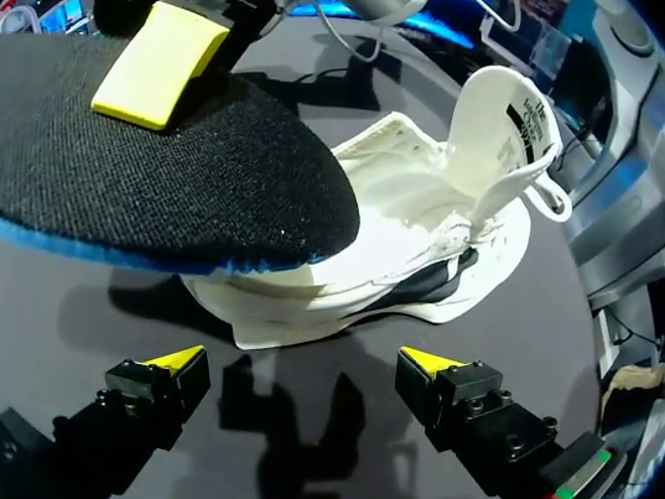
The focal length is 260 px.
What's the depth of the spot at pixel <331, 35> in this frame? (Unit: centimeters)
Approx. 49.8 centimeters.
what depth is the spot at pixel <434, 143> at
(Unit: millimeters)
Approx. 133 millimeters.
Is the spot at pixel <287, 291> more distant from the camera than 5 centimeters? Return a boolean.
True
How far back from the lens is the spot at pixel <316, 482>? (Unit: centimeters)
Approx. 13.1 centimeters.
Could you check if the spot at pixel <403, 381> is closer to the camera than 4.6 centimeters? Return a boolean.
False
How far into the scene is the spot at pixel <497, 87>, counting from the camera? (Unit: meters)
Approx. 0.086 meters.
